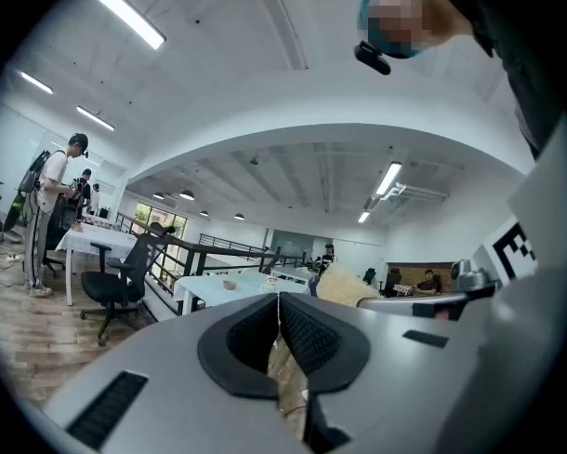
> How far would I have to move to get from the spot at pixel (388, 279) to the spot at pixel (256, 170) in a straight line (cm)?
566.2 cm
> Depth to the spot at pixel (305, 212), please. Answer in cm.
666.3 cm
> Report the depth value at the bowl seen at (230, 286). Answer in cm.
98.3 cm
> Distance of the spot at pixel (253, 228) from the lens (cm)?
690.3 cm
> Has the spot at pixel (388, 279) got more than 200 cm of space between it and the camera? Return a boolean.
true
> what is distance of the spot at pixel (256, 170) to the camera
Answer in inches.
184.6 in
